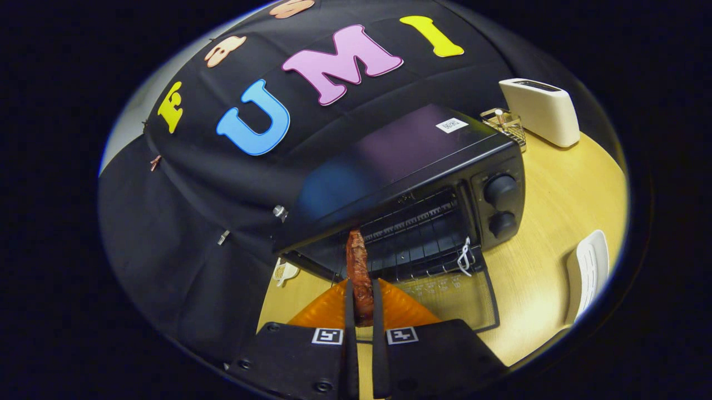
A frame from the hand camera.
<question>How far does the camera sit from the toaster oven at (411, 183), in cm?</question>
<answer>15.0 cm</answer>
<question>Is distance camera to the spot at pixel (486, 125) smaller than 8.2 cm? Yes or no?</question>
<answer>No</answer>
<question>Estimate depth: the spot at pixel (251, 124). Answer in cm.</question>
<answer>55.0 cm</answer>
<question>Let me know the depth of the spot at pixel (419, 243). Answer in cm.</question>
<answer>29.2 cm</answer>
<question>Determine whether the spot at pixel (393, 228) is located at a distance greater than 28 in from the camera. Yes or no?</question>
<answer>No</answer>
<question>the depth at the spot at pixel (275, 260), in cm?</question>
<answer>85.9 cm</answer>
